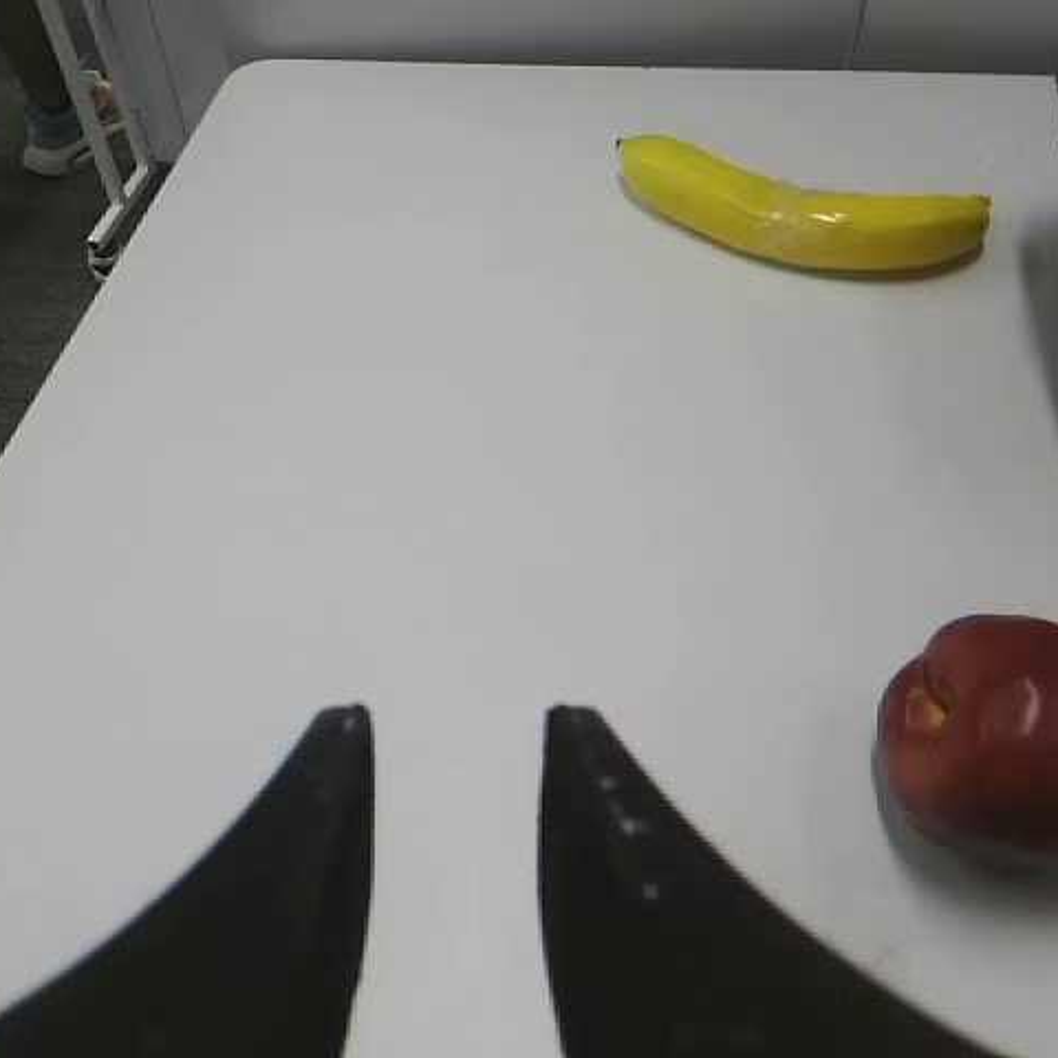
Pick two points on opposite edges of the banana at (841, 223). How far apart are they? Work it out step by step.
True size ≈ 15.9 cm
Opposite edges: (621, 183), (979, 249)
Size in pixels = √((979 - 621)² + (249 - 183)²) = 364 px
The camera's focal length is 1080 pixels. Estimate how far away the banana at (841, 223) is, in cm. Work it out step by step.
Depth = focal length · true size / size in pixels = 1080 · 15.9 / 364 = 47.2 cm
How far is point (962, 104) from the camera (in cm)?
55.6
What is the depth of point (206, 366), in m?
0.480
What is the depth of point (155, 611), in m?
0.400
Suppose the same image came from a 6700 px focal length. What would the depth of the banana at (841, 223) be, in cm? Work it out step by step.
Depth = focal length · true size / size in pixels = 6700 · 15.9 / 364 = 292.7 cm
